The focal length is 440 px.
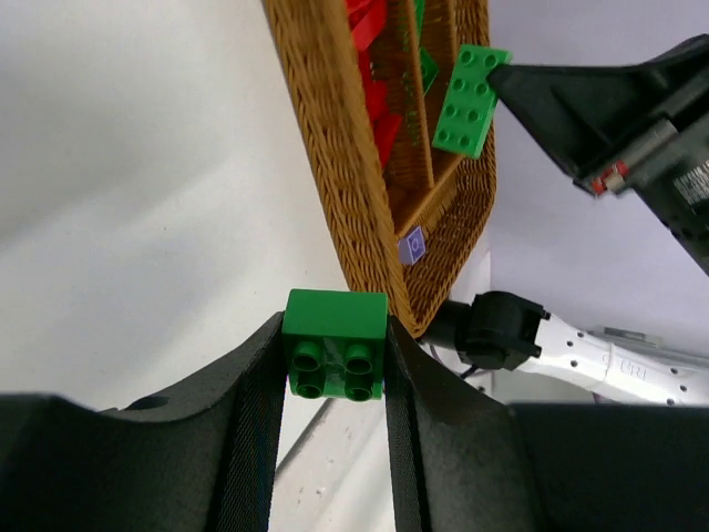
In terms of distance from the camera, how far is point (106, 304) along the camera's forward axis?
228 millimetres

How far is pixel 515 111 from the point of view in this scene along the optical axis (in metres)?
0.253

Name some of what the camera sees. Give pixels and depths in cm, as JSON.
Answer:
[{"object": "green brick", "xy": [335, 345], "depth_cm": 13.0}]

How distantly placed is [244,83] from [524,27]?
0.448 meters

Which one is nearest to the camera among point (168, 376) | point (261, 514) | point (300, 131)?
point (261, 514)

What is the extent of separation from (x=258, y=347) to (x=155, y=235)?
0.169 meters

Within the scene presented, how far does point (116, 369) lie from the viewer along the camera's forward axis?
238 millimetres

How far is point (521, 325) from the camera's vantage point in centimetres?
47.8

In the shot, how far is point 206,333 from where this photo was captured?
28.8 cm

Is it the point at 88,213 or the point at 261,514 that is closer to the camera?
the point at 261,514

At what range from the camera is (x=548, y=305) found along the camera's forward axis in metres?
0.818

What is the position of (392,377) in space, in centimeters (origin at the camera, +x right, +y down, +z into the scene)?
(1.0, 2.7, 10.8)

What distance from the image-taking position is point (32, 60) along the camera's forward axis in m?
0.185

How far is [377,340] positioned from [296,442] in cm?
30.8

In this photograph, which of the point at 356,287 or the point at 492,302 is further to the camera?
the point at 492,302

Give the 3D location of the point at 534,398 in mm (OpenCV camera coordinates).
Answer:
(466, 333, 1108)

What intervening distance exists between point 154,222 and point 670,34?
591 mm

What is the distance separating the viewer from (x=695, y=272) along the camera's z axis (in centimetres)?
64.5
